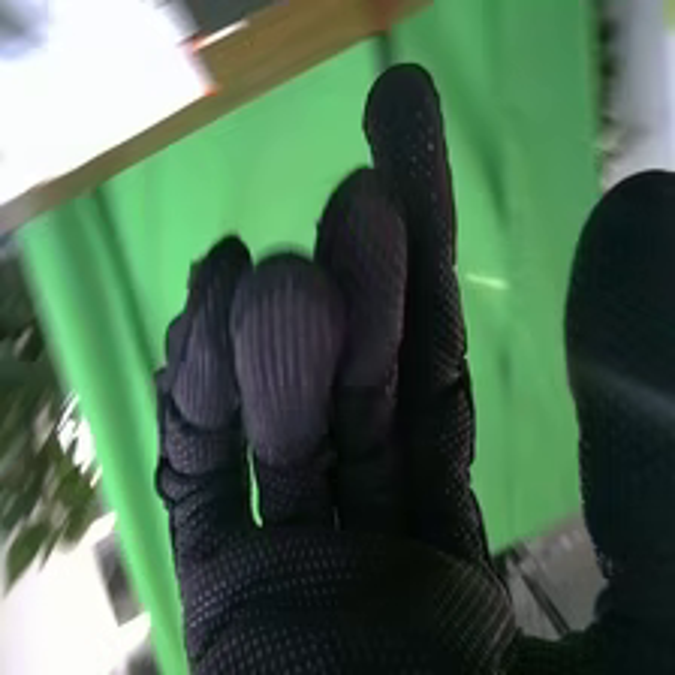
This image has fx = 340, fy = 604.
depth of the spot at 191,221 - 1.18 metres
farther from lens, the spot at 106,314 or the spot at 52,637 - the spot at 52,637
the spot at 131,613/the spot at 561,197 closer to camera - the spot at 561,197
